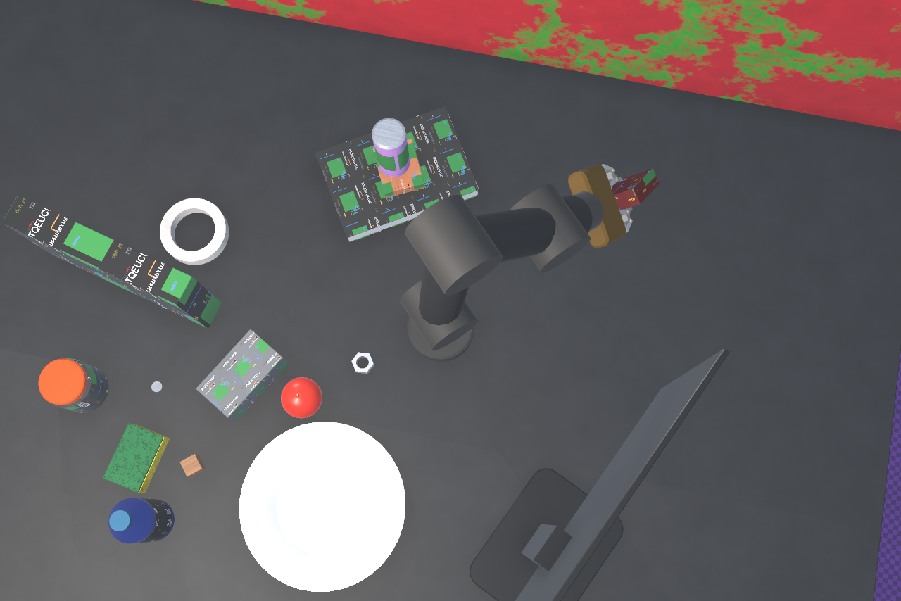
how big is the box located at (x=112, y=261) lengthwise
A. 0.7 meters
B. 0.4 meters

B

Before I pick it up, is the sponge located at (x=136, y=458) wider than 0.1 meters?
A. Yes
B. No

B

